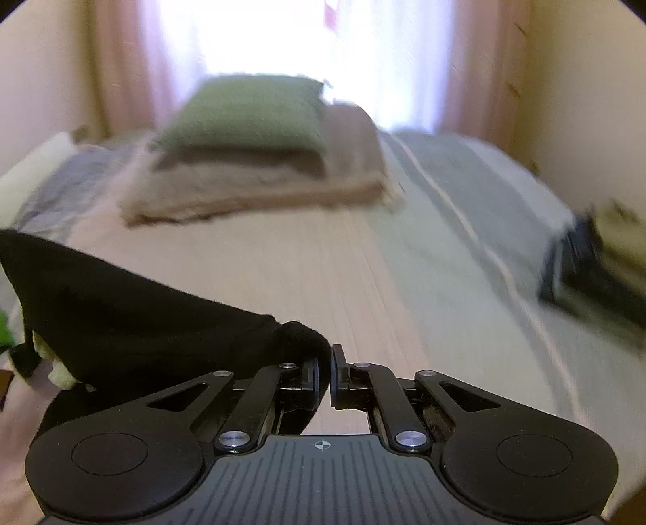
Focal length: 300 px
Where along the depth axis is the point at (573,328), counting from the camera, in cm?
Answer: Approximately 45.4cm.
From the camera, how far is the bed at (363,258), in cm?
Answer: 59.2cm, roughly.
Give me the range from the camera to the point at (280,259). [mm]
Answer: Roughly 583mm from the viewpoint.
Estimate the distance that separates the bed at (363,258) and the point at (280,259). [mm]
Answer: It comes to 160mm.
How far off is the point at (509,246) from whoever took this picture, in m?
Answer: The depth is 0.636m.
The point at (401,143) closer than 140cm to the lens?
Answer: Yes.
